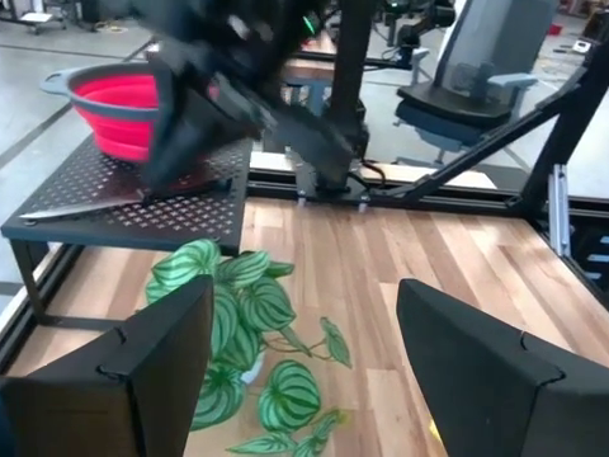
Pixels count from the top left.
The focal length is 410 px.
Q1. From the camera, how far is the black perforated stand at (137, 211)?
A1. That's 40.8 cm.

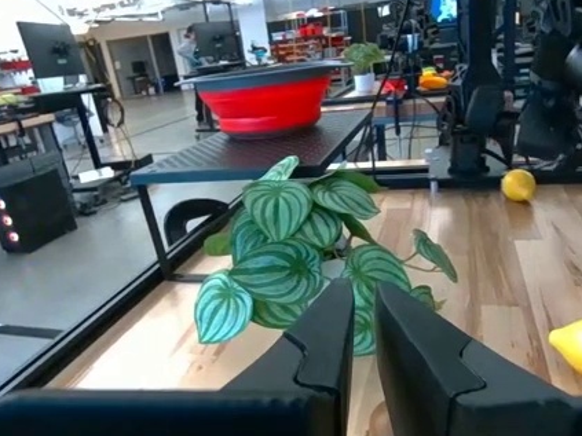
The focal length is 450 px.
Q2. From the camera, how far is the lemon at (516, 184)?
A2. That's 64.9 cm.

